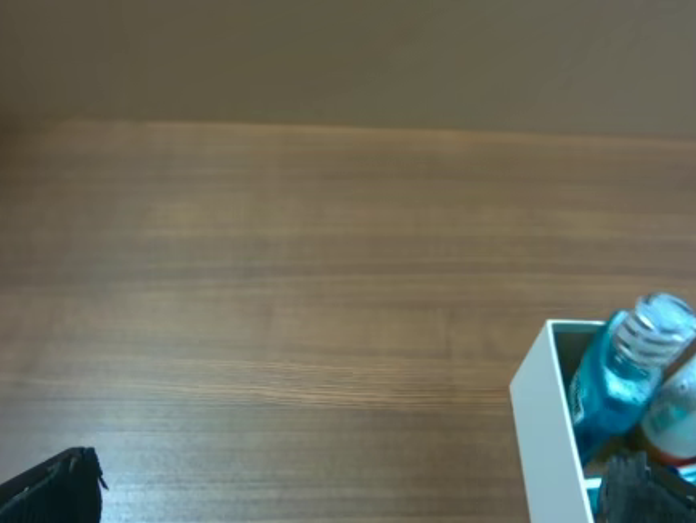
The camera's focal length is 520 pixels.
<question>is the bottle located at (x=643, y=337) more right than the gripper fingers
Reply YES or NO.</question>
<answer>YES</answer>
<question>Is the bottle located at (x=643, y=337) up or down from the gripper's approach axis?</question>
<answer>down</answer>
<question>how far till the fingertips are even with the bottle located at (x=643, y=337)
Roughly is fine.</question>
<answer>approx. 7 inches</answer>
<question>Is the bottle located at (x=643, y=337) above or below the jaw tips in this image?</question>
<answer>above</answer>
